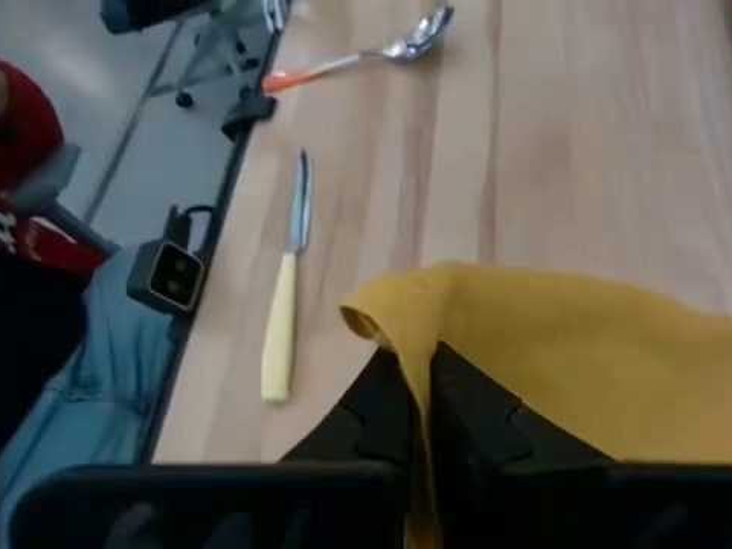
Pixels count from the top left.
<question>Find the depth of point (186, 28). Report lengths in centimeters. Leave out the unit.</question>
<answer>255.6</answer>
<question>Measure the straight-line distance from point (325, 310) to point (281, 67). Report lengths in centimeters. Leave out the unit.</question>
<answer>28.6</answer>
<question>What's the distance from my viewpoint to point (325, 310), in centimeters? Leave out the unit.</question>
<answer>33.9</answer>
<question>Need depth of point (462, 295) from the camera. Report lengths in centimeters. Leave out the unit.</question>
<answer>12.4</answer>
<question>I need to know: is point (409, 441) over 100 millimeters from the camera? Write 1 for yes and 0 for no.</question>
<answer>0</answer>
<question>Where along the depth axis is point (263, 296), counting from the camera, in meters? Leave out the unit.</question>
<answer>0.369</answer>
